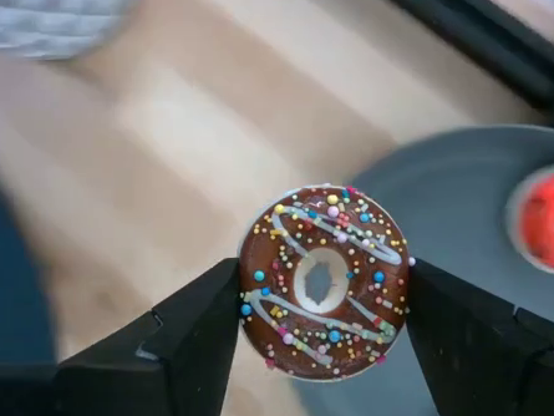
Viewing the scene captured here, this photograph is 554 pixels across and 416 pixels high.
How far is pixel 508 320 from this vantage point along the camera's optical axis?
0.224ft

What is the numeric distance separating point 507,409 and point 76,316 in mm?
256

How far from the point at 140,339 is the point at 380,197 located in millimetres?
160

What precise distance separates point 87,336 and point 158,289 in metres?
0.060

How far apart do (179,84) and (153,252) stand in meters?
0.098

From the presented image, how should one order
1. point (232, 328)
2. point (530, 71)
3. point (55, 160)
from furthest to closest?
1. point (55, 160)
2. point (530, 71)
3. point (232, 328)

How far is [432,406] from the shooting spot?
0.210 meters

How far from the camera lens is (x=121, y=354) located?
0.060 metres

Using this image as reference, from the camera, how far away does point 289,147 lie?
0.219 m

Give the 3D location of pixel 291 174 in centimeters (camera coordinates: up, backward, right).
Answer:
(1.8, -22.0, 0.8)

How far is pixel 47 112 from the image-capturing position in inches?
9.84

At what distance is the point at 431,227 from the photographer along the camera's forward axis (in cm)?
20.2

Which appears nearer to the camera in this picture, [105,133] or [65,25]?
[65,25]

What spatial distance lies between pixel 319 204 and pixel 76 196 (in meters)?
0.200

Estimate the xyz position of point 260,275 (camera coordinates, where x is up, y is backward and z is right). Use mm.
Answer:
(-16, -96, -4)

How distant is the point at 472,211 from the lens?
7.76 inches

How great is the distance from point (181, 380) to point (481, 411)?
0.171 feet

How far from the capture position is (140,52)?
0.234 metres

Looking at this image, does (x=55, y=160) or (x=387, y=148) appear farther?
(x=55, y=160)

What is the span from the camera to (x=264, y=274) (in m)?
0.097

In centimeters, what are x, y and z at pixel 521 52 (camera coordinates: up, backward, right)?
(6.9, -17.6, 10.9)

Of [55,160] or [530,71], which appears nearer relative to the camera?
[530,71]

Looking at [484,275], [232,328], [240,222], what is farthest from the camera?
[240,222]
